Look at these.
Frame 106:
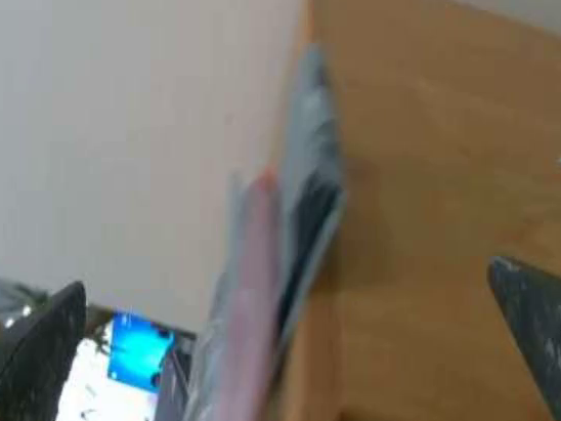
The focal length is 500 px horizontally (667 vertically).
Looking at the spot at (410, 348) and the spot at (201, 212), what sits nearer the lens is the spot at (410, 348).
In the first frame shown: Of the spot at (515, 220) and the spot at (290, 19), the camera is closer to the spot at (515, 220).
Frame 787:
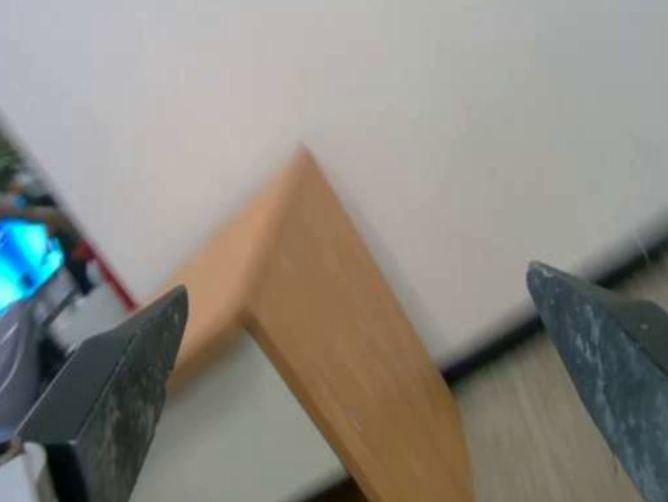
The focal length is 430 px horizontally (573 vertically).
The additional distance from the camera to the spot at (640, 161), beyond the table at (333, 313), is 146 millimeters.
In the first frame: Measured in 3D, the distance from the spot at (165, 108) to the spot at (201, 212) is 106 millimeters.
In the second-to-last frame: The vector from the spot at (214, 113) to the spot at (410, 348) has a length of 353 millimeters.
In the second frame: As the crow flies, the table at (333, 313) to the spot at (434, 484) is 213 millimeters.
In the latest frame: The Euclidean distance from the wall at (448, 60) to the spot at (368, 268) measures 248 millimeters.
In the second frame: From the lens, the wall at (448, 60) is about 599 millimeters away.
